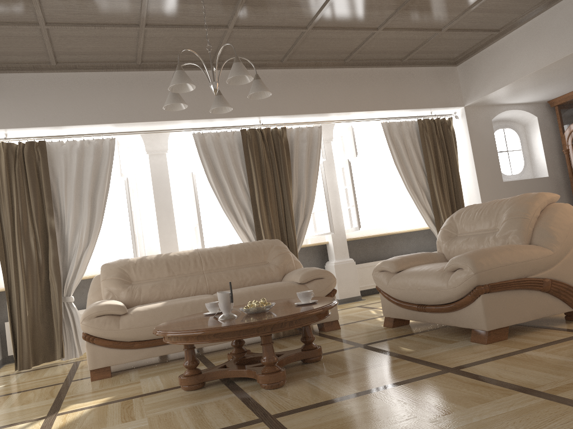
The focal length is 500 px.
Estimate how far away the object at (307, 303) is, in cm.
311.5
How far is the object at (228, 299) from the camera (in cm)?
297.0
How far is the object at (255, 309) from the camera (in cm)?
303.5
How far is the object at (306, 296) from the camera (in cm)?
311.3
